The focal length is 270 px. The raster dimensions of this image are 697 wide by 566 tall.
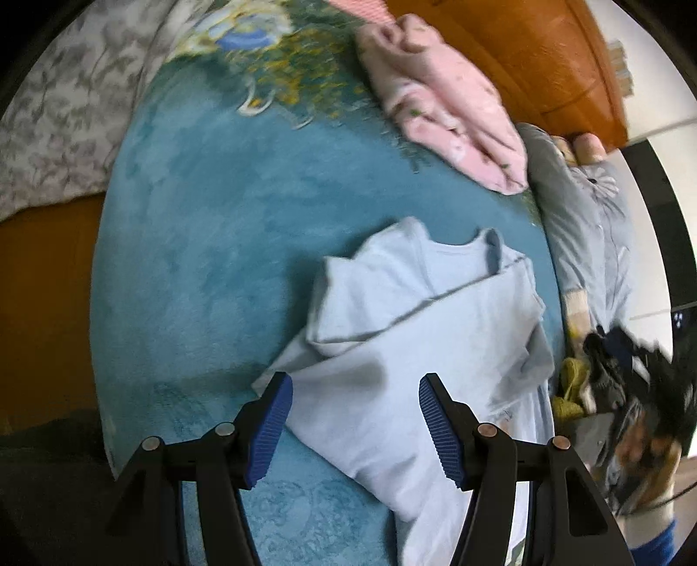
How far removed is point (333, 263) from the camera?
14.8cm

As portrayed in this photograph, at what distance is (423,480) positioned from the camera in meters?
0.154

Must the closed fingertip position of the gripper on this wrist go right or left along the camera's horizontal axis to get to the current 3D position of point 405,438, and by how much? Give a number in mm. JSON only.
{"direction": "right", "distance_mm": 34}

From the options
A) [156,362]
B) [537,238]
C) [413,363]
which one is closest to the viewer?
[156,362]

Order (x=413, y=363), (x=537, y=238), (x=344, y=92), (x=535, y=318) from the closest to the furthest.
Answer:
(x=413, y=363) < (x=344, y=92) < (x=535, y=318) < (x=537, y=238)

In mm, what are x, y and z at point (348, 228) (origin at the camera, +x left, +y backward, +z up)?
(2, -181, 54)

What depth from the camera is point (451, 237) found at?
9.91 inches

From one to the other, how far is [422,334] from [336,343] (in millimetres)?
69

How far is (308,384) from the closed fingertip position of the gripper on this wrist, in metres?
0.024

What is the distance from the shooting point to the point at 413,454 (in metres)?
0.152

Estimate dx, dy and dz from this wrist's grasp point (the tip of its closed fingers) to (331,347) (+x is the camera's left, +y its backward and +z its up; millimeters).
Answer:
(10, -11, 13)

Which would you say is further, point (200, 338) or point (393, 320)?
point (393, 320)

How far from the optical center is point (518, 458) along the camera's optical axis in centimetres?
6.1

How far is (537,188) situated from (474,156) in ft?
1.319

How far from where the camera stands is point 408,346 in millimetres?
171

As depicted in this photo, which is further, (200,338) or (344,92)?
(344,92)

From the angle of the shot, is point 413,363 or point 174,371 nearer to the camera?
point 174,371

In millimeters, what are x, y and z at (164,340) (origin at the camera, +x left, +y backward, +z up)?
(93, -109, -17)

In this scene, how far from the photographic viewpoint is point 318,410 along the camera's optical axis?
0.137 m

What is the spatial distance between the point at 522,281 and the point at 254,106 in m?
0.343

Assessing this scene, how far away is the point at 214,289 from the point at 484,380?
23.7 cm

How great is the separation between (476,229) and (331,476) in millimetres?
296

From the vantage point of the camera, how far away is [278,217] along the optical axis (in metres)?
0.154

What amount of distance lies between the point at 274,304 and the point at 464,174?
30.8 centimetres

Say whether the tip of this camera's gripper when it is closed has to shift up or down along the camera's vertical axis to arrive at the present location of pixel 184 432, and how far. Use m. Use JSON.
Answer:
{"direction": "down", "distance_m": 0.029}

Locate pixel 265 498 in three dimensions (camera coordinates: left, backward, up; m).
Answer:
(0.049, -0.117, -0.109)

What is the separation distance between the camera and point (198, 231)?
12.6 cm
